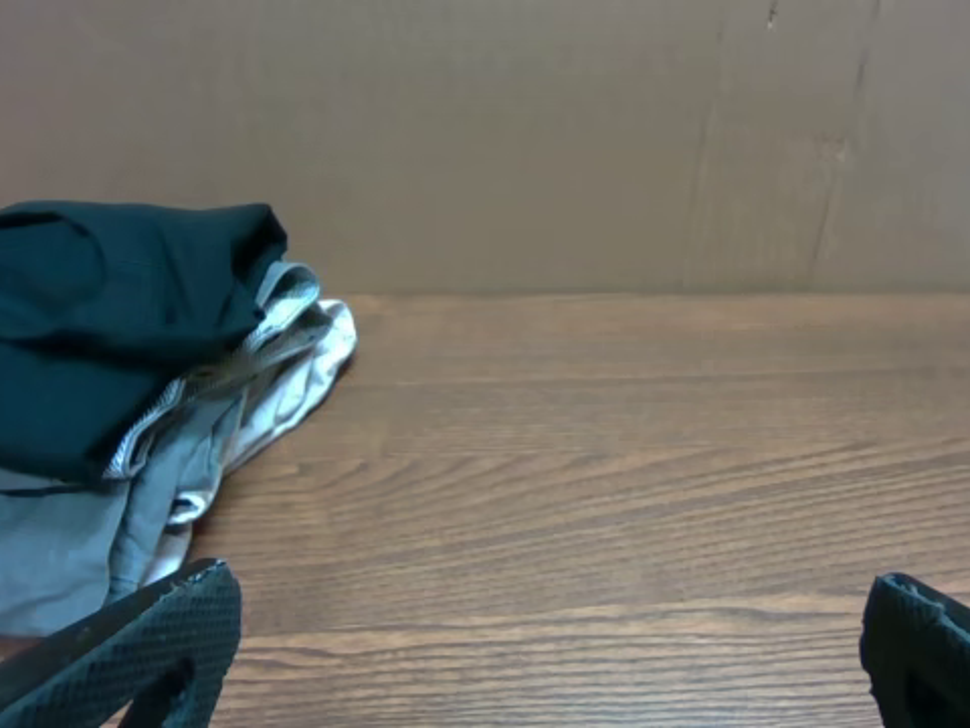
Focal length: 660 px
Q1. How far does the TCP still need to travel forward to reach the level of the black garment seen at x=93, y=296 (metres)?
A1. 0.199

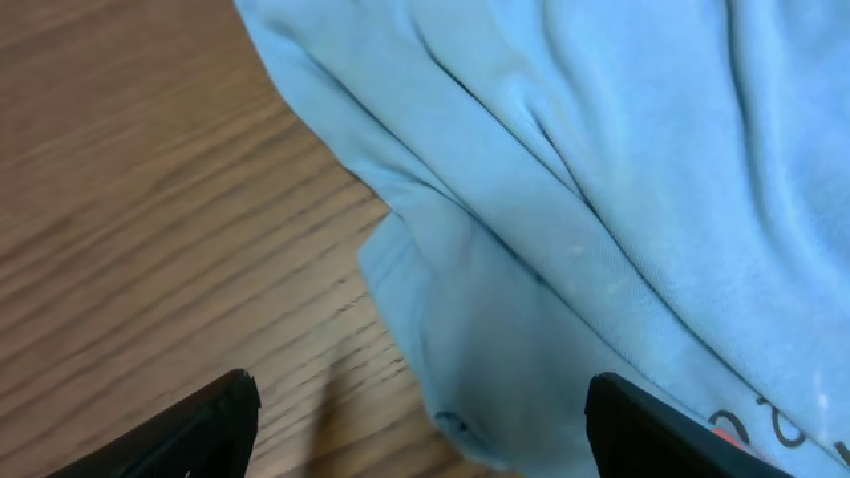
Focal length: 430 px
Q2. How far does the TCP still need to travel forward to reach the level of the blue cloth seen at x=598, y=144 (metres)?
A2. 0.083

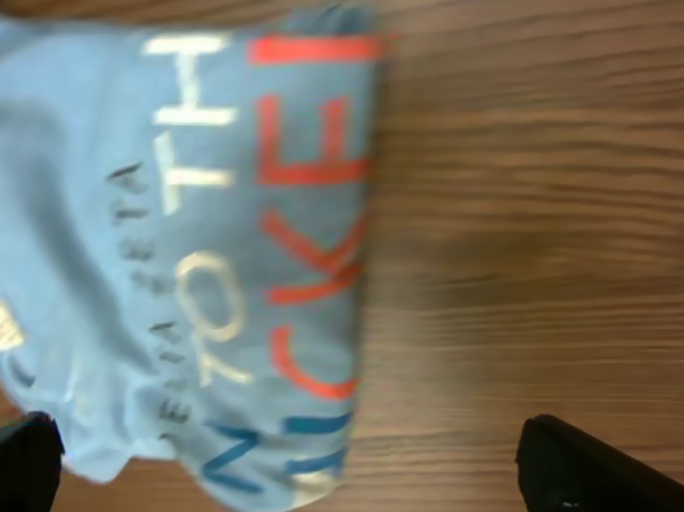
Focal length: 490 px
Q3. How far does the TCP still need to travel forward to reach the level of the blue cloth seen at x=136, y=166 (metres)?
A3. 0.120

